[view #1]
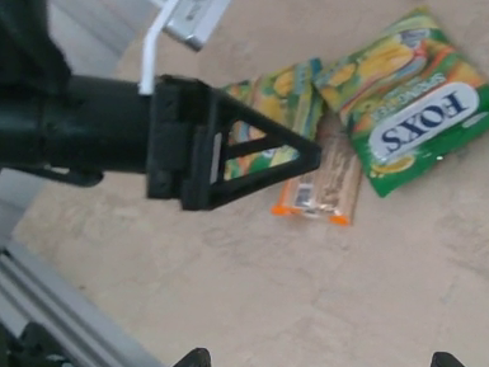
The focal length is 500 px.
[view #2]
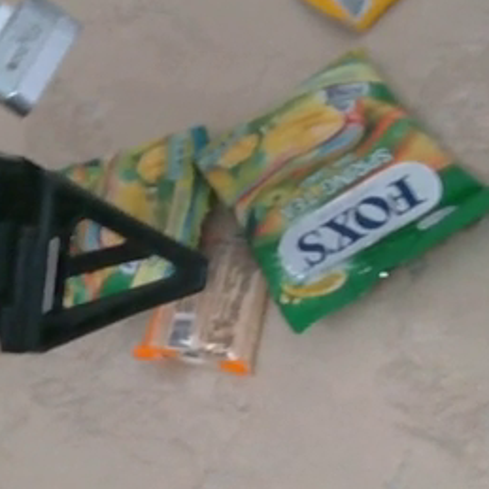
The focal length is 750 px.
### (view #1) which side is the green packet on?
right

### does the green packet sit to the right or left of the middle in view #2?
right

